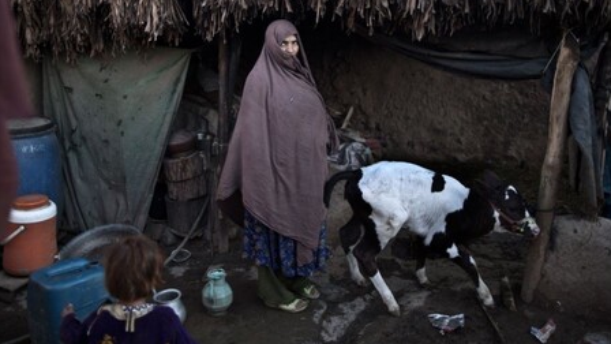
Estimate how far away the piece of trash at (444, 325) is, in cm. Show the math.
Edge pixels: (427, 318), (465, 318)
Real span ≈ 26.3 cm
Span in pixels = 465 − 427 = 38 px
Focal length ≈ 570 px
Distance = focal length × real span / span in pixels = 570 × 26.3 / 38 = 394.5 cm
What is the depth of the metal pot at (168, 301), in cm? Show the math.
Edge pixels: (154, 293), (186, 317)
Real span ≈ 26.8 cm
Span in pixels = √((186 − 154)² + (317 − 293)²) = 40 px
Distance = focal length × real span / span in pixels = 570 × 26.8 / 40 = 381.9 cm
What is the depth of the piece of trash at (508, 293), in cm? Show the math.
Edge pixels: (503, 275), (511, 311)
Real span ≈ 26.9 cm
Span in pixels = √((511 − 503)² + (311 − 275)²) = 37 px
Distance = focal length × real span / span in pixels = 570 × 26.9 / 37 = 414.4 cm
